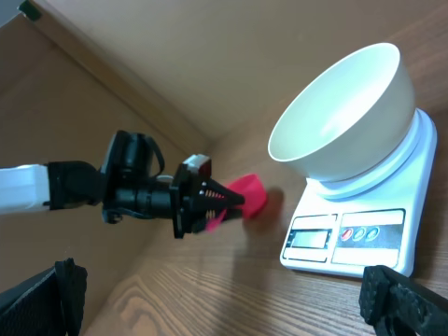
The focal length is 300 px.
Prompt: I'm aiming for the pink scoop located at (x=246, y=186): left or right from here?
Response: Right.

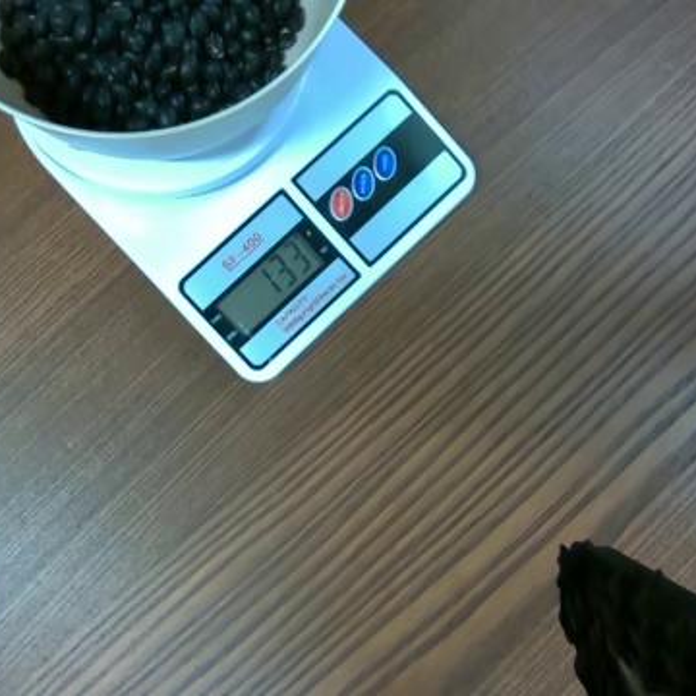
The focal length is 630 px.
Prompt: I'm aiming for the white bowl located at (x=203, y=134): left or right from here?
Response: Left.

